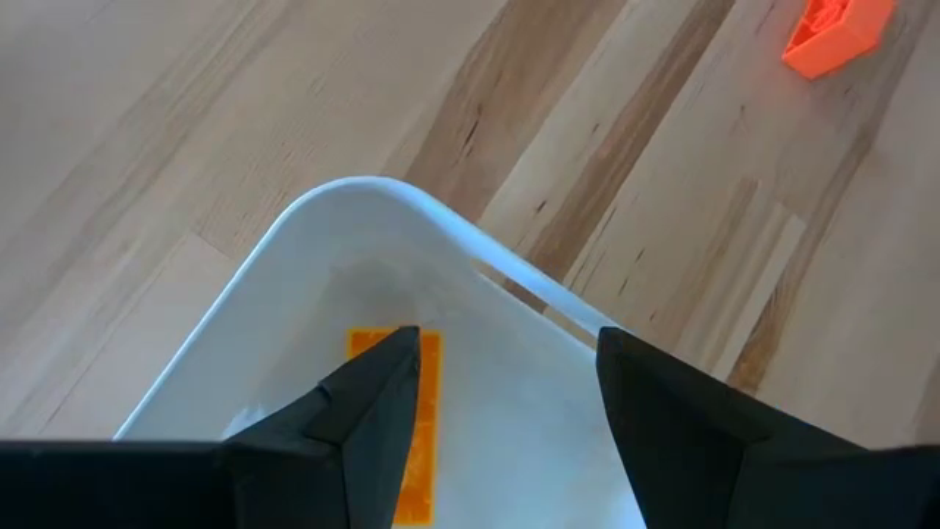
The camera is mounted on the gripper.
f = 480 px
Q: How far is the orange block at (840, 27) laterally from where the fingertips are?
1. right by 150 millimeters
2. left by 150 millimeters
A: 1. right by 150 millimeters
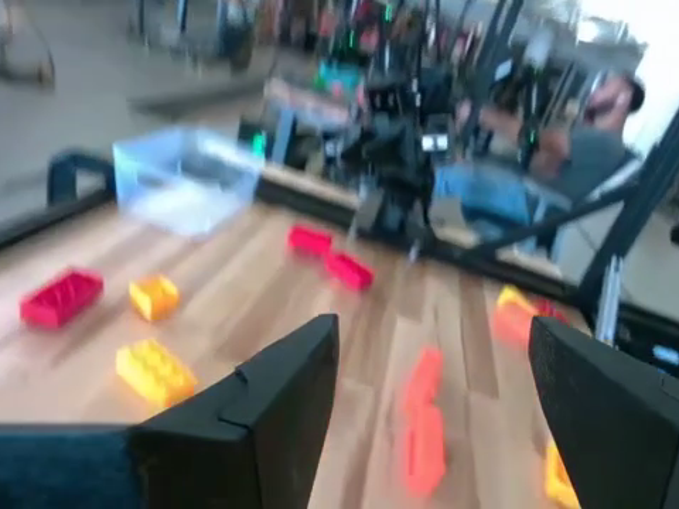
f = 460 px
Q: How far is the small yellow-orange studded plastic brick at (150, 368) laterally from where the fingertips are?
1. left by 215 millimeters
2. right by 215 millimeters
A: 1. left by 215 millimeters
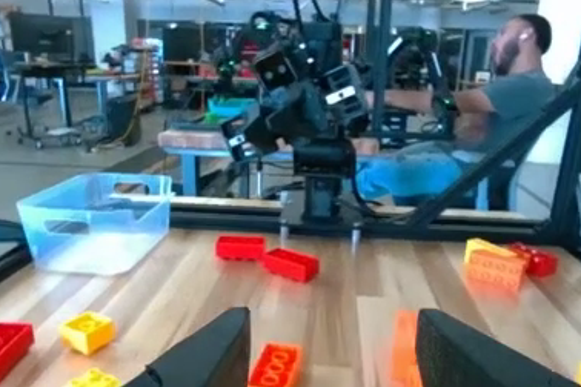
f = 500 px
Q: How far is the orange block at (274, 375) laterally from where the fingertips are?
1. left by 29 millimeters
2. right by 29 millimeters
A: 1. left by 29 millimeters
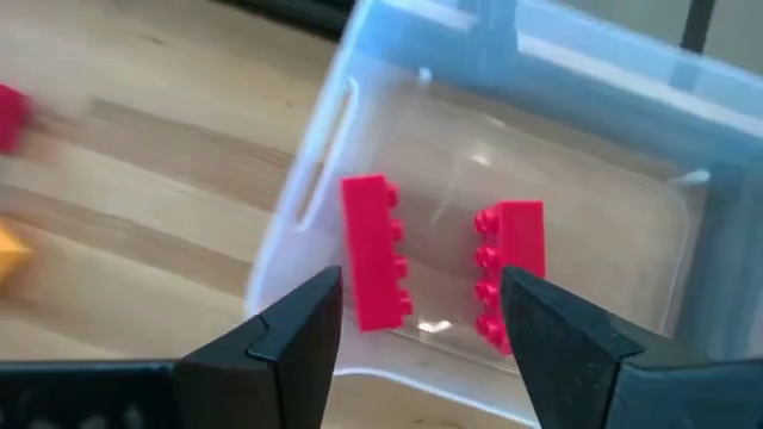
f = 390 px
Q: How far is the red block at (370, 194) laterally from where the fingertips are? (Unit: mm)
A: Left by 19 millimeters.
